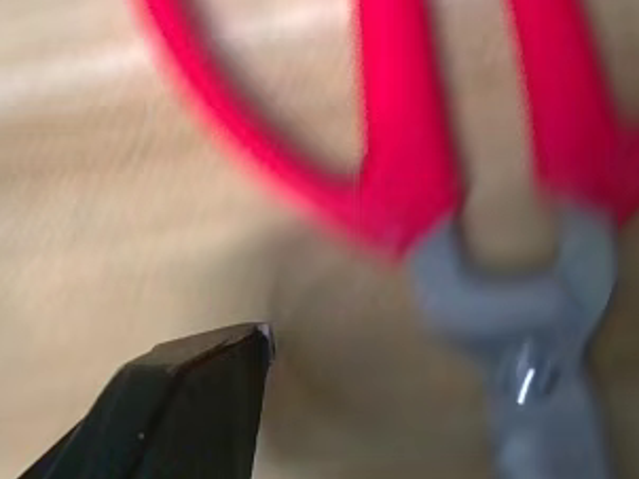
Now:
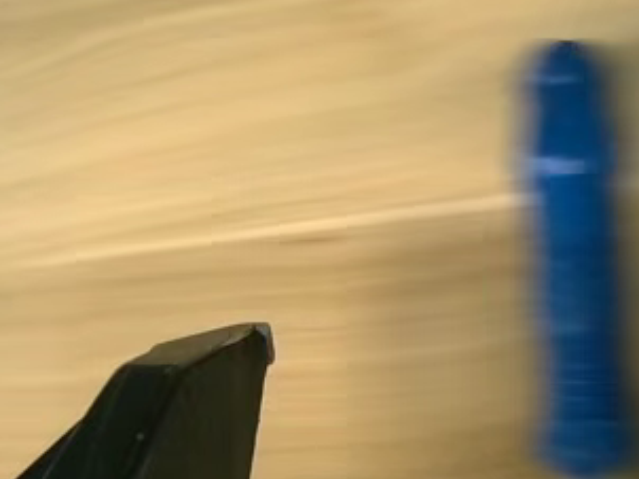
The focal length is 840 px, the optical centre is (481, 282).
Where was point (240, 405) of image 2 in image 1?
on the gripper
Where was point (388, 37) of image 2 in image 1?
out of view
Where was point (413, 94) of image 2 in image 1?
out of view
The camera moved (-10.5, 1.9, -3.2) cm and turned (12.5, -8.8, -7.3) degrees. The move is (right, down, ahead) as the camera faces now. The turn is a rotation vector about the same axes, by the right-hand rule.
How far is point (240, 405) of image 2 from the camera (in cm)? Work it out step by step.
Match in image 1: it moves with the camera, so can't triangulate
Estimated depth ≈ 9.4 cm
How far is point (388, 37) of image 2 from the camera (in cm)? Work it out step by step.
Match in image 1: out of view, so can't triangulate
Estimated depth ≈ 20.1 cm
